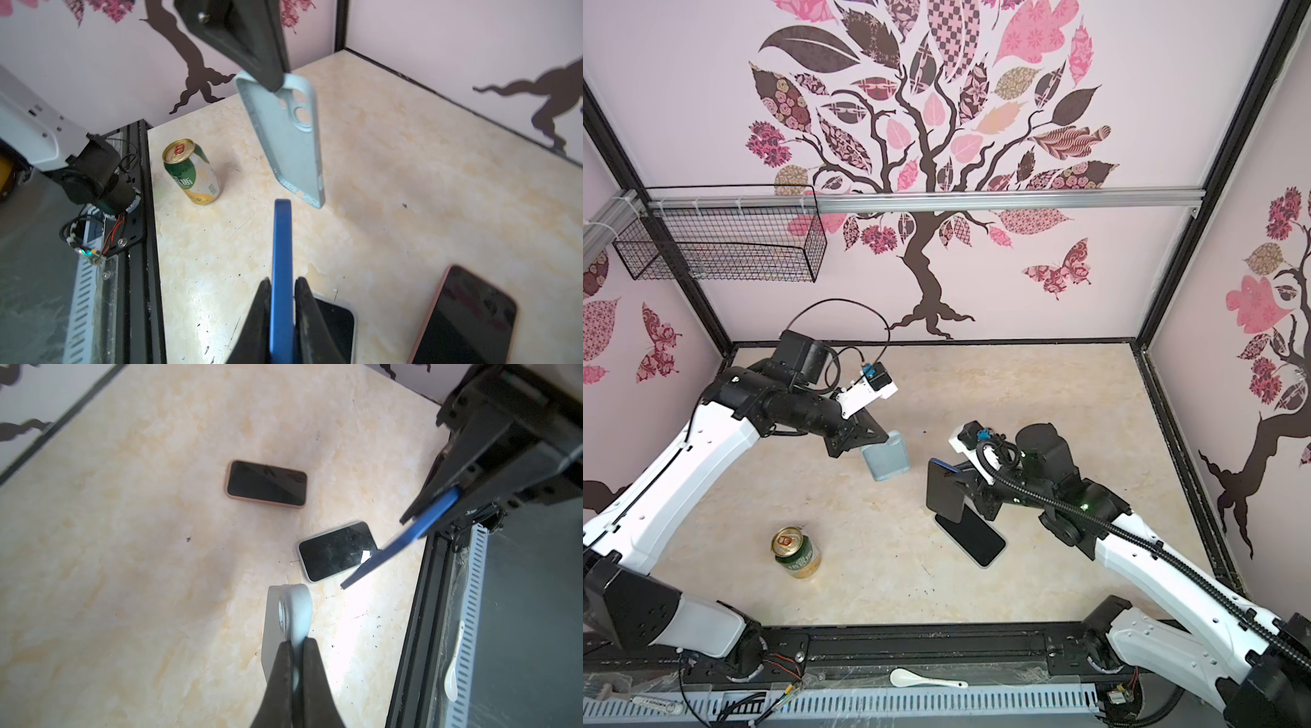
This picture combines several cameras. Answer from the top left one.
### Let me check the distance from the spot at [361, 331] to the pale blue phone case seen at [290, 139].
24.5 cm

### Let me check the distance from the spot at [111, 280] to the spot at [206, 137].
33.5 cm

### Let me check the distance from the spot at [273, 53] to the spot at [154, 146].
52.9 cm

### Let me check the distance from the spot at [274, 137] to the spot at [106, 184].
34.2 cm

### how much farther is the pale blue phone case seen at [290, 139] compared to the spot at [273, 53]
The pale blue phone case seen at [290, 139] sits 5.3 cm further back.

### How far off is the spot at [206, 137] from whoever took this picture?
Roughly 53.6 cm from the viewpoint.

